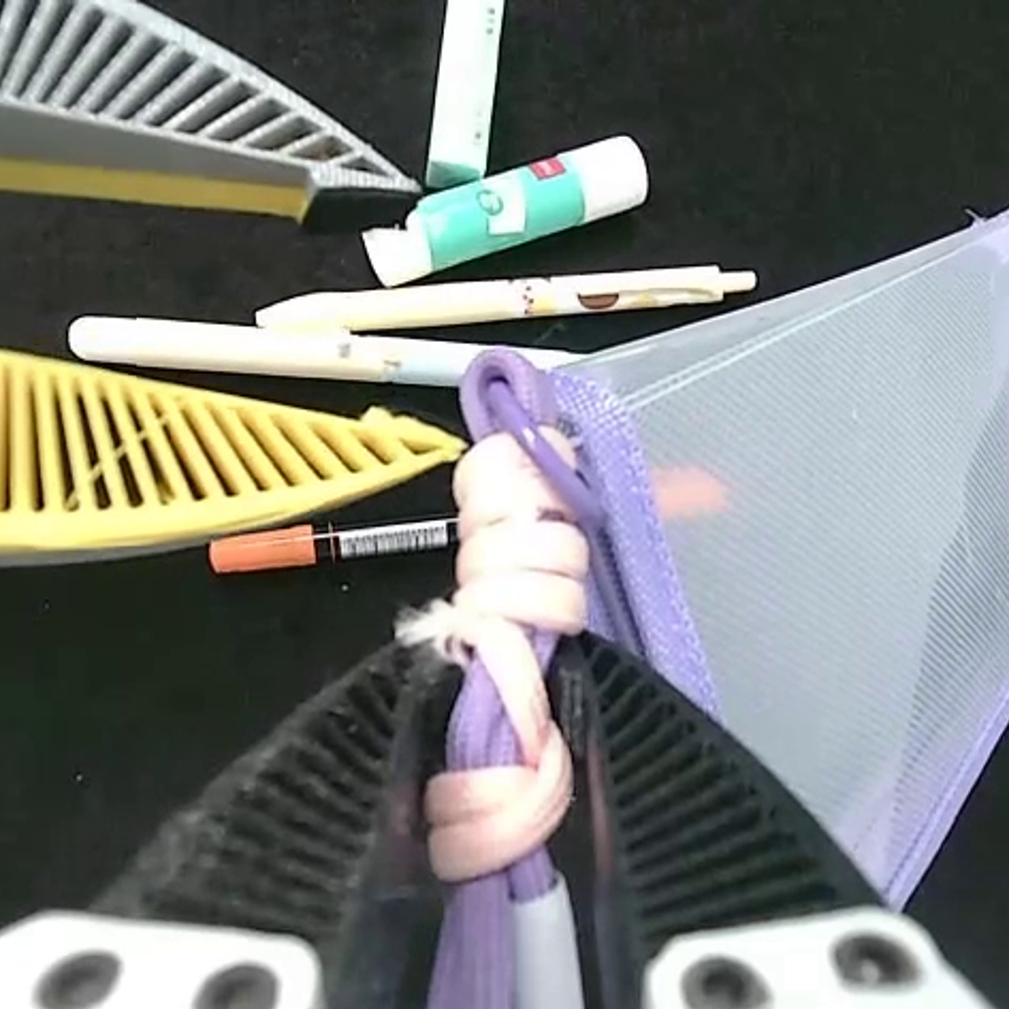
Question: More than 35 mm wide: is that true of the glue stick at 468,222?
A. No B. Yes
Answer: A

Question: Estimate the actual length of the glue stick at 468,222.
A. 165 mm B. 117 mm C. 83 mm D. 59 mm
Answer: C

